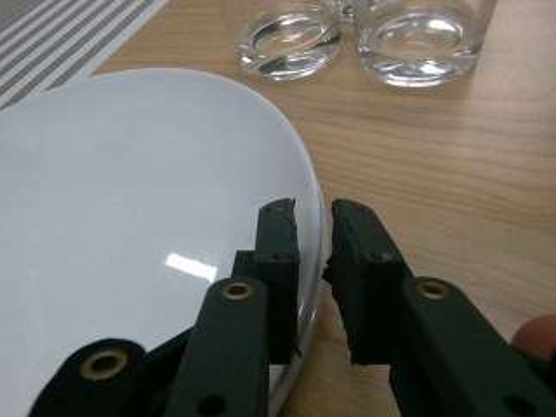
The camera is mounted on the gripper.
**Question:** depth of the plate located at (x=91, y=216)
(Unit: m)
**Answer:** approximately 0.173 m

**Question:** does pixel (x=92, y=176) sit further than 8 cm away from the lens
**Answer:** yes

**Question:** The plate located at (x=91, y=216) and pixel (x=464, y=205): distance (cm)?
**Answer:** approximately 16.0 cm

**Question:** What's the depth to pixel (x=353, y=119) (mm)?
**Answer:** approximately 185 mm

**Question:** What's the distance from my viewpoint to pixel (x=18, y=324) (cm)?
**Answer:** approximately 13.7 cm

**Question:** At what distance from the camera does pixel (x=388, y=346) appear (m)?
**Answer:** approximately 0.075 m

